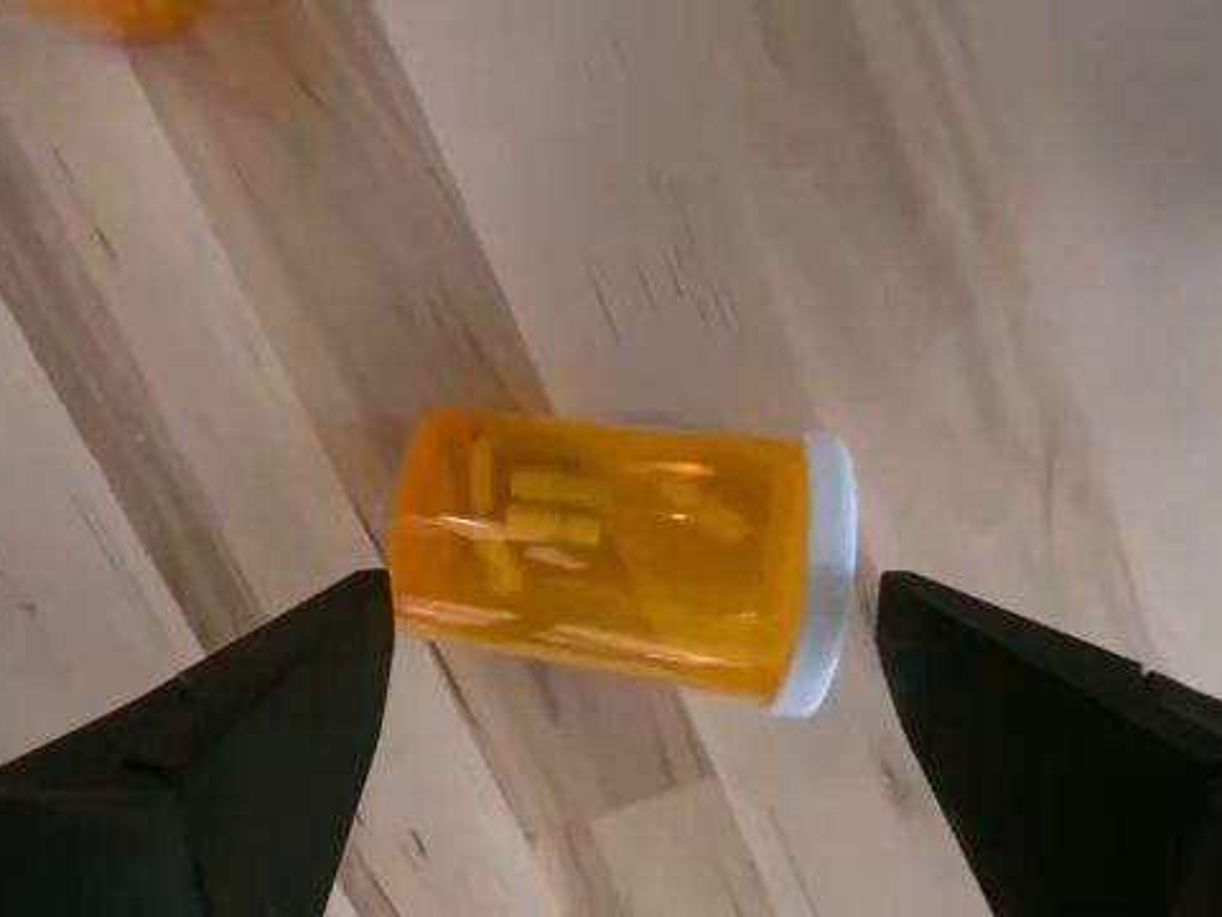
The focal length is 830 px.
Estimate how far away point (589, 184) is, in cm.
14.4
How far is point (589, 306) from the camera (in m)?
0.149
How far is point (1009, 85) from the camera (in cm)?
13.6
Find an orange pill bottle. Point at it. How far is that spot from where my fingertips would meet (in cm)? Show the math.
Where the fingertips would meet: at (649, 601), depth ≈ 10.9 cm
Orange pill bottle: at (607, 587), depth ≈ 12.9 cm
Ahead = object depth − fingertip depth = 12.9 − 10.9 = 2.0 cm
Right of the fingertips ≈ -0.5 cm
Down from the fingertips ≈ 0.1 cm
Total distance = √(ahead² + right² + down²) = √(2.0² + (-0.5)² + 0.1²) = 2.1 cm
